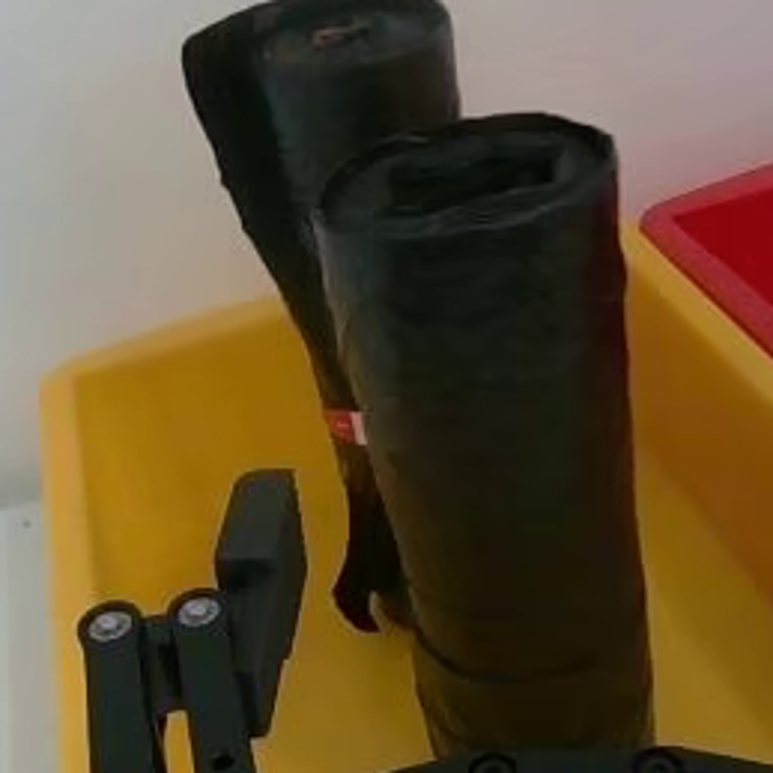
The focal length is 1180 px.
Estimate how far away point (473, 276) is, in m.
0.17
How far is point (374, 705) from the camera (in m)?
0.30
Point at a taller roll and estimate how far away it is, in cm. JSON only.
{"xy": [467, 237], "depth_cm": 16.5}
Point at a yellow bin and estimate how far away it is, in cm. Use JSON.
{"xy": [153, 422], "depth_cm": 35.0}
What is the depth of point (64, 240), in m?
0.36
